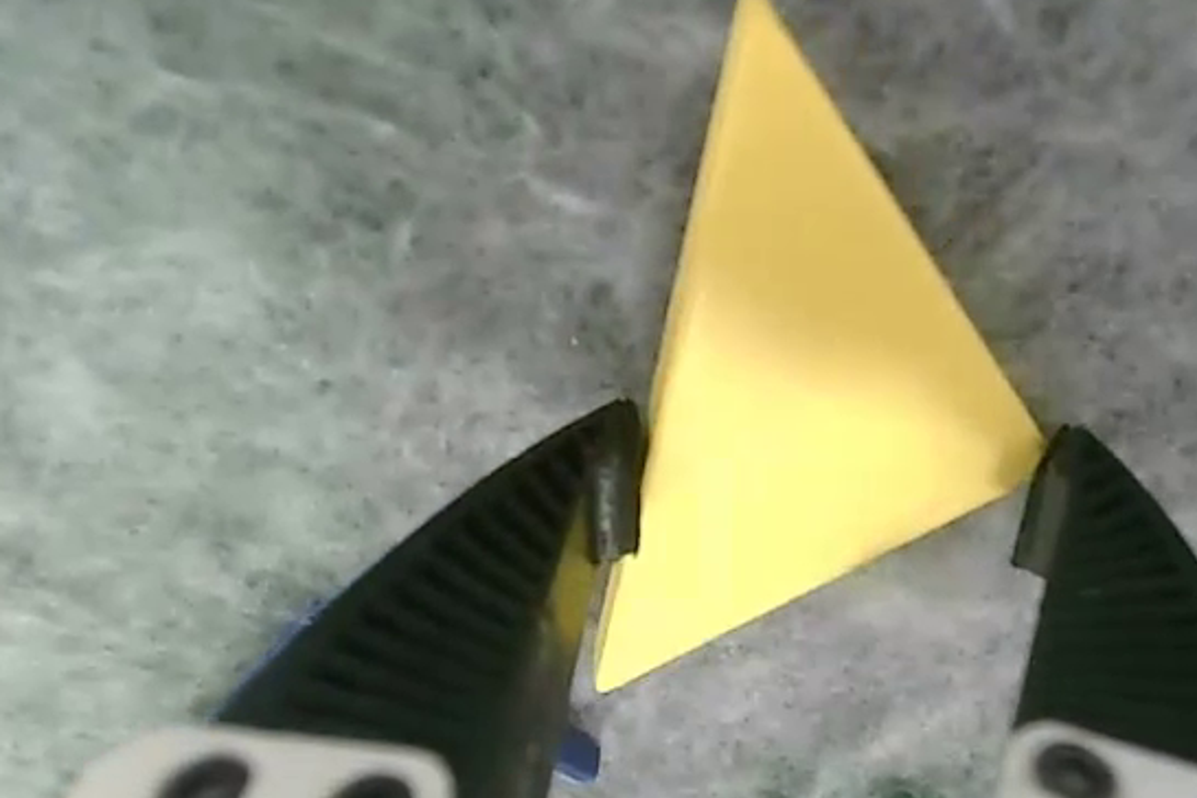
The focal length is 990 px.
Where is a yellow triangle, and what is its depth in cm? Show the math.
Position in the image: (836, 413)
Opposite edges: (665, 335), (1028, 412)
Span in the image = √((1028 − 665)² + (412 − 335)²) = 371 px
True span ≈ 4.3 cm
Depth = focal length × true span ÷ span in the image = 990 × 4.3 ÷ 371 = 11.5 cm
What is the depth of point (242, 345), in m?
0.121
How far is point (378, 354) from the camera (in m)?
0.122
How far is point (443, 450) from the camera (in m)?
0.129
